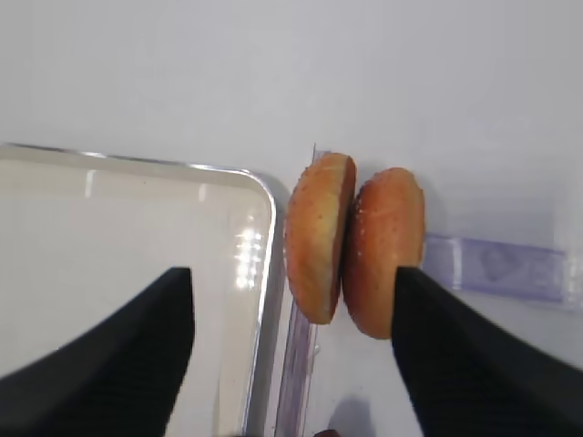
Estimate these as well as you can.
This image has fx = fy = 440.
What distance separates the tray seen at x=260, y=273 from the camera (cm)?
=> 31.0 cm
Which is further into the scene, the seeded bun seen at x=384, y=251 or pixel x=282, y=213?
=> Pixel x=282, y=213
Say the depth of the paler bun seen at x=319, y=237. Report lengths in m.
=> 0.197 m
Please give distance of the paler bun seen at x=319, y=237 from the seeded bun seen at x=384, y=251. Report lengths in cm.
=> 3.4 cm
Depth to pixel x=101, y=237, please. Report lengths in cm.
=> 33.0 cm
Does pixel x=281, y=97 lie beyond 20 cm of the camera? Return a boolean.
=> True
